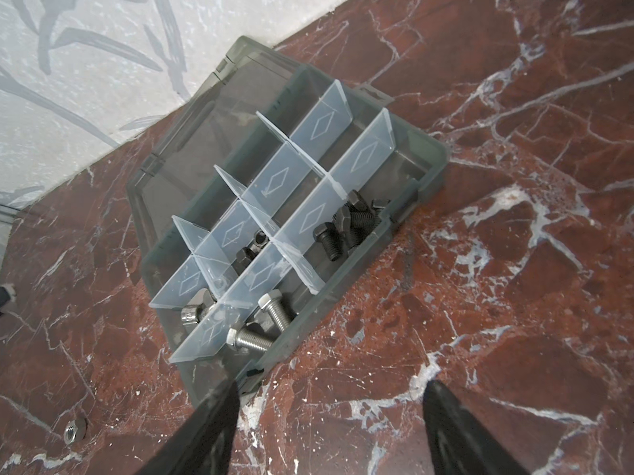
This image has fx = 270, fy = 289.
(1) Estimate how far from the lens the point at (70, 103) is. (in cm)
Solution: 49.1 cm.
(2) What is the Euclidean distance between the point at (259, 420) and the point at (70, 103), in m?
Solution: 0.590 m.
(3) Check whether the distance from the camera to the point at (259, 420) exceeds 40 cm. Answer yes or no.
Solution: No.
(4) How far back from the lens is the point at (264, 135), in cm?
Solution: 32.1 cm.
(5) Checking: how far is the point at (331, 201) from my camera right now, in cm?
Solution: 25.7 cm.
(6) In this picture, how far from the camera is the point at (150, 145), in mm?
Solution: 489 mm.
